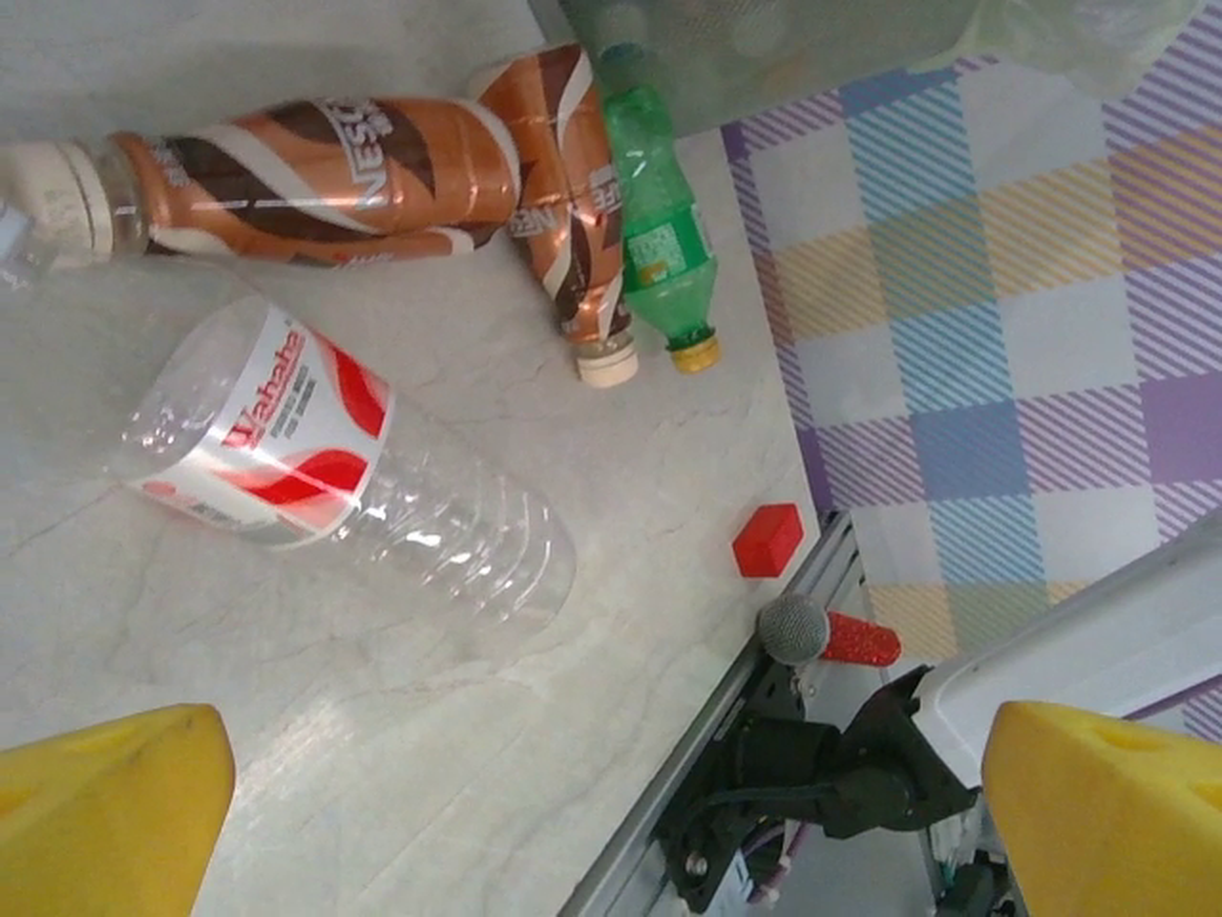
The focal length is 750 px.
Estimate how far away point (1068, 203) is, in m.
0.567
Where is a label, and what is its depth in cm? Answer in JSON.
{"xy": [277, 472], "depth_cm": 20.7}
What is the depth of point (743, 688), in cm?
53.1
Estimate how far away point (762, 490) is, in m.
0.596
